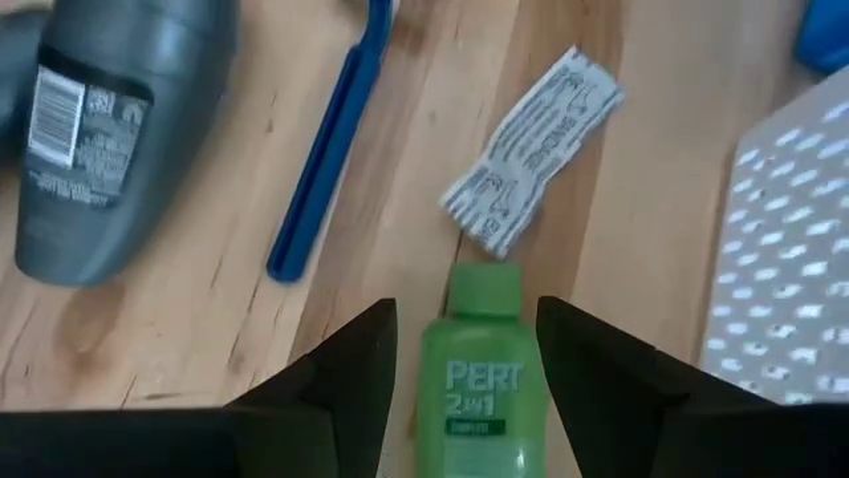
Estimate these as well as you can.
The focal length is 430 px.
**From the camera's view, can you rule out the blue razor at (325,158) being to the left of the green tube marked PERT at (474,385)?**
no

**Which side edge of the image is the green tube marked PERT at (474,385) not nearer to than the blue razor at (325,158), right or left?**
left

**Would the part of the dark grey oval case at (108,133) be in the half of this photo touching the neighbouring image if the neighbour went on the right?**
no

